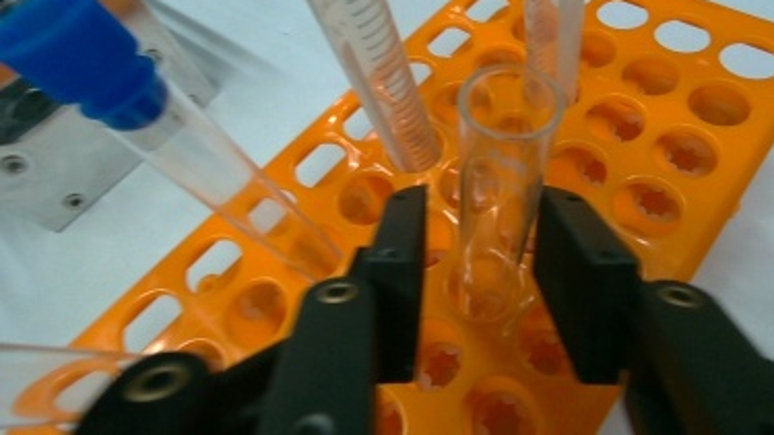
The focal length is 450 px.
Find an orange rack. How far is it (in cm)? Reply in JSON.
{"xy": [696, 73], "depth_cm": 14.4}
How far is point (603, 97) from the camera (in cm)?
14.4
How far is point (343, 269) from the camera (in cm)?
12.6
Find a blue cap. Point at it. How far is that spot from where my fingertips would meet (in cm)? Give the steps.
Where the fingertips would meet: pixel (473, 213), depth: about 11.2 cm
Blue cap: pixel (69, 46), depth: about 6.3 cm
Ahead = object depth - fingertip depth = 6.3 - 11.2 = -4.9 cm
Right of the fingertips: about -6.1 cm
Down from the fingertips: about -2.6 cm
Distance = sqrt(ahead^2 + right^2 + down^2) = sqrt((-4.9)^2 + (-6.1)^2 + (-2.6)^2) = 8.2 cm
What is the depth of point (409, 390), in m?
0.109
